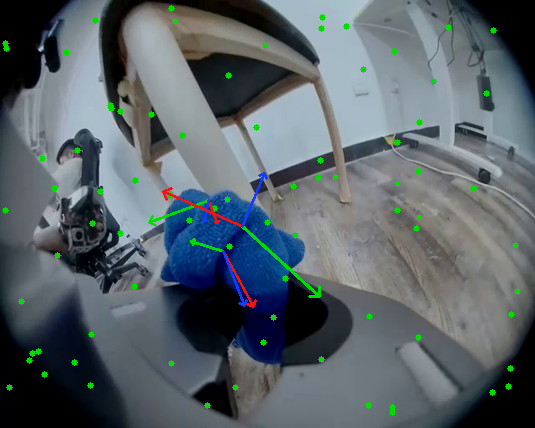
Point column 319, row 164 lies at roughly 0.632 meters from the camera.
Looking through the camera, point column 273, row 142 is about 0.597 meters away.
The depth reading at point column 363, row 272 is 0.205 meters.
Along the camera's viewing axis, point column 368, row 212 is 0.317 meters out.
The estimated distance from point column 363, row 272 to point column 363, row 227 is 0.128 meters.
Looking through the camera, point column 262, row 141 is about 0.595 meters away.
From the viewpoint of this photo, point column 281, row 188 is 0.680 meters away.
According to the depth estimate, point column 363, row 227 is 0.286 meters from the camera.
